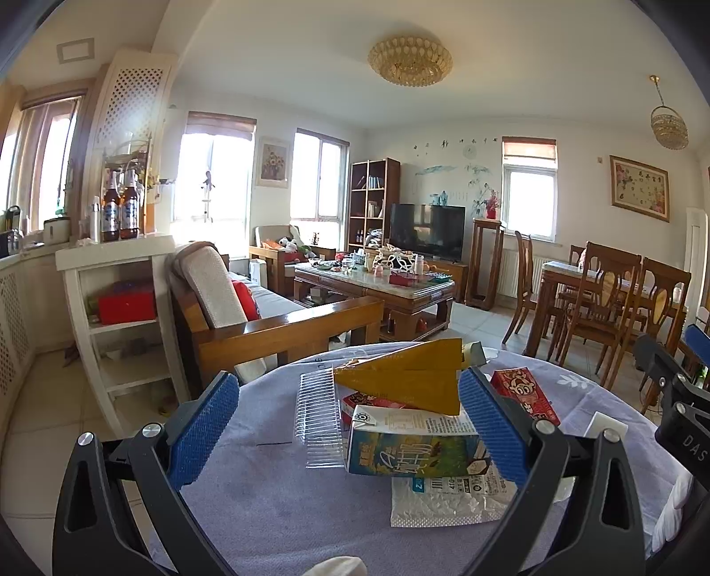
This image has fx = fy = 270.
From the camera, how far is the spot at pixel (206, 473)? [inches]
approximately 6.9 in
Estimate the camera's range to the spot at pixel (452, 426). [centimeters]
approximately 18.4 cm
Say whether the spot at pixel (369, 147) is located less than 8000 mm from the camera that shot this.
yes
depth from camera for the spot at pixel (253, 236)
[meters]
approximately 3.546 m
